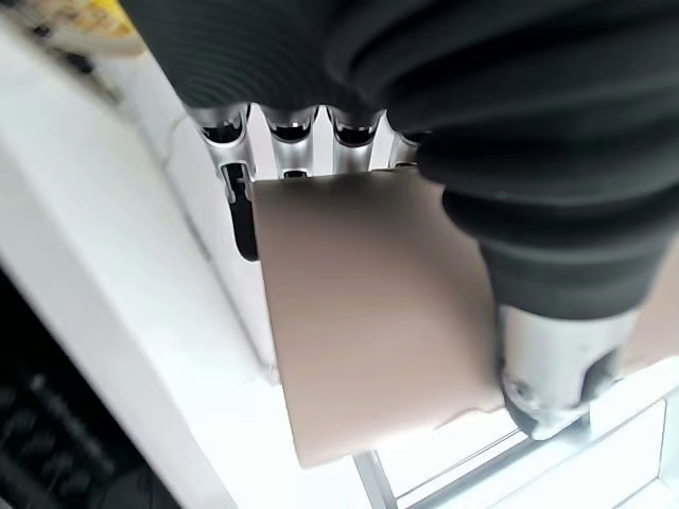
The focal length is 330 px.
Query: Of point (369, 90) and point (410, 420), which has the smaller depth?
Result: point (369, 90)
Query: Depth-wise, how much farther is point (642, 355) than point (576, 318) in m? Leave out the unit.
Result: 0.035
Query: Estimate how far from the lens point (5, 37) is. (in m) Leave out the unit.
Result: 0.249
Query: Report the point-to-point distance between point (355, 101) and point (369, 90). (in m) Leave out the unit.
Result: 0.012
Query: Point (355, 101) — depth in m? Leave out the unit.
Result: 0.076
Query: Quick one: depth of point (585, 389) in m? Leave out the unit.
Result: 0.080
